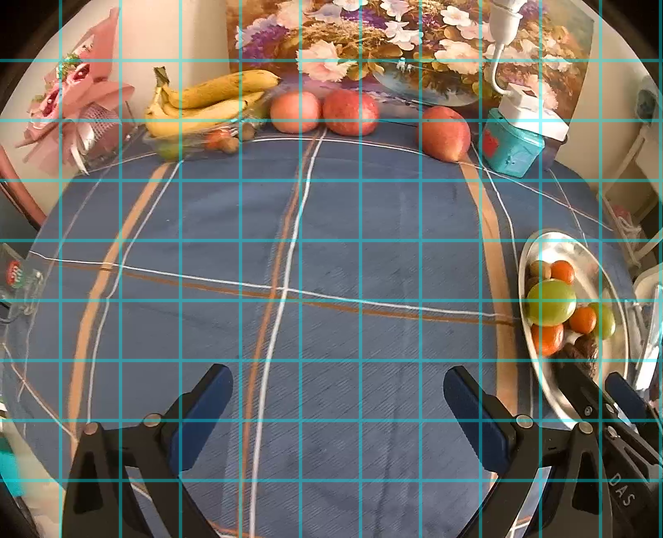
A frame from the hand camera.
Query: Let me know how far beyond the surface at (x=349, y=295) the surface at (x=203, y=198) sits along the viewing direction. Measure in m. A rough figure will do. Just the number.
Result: 0.04
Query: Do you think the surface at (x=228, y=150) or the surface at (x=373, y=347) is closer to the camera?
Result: surface at (x=373, y=347)
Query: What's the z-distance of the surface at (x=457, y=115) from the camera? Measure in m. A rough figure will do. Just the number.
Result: 0.25
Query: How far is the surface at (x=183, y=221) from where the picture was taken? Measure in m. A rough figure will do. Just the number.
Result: 0.24
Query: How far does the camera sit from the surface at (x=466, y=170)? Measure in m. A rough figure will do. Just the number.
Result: 0.28
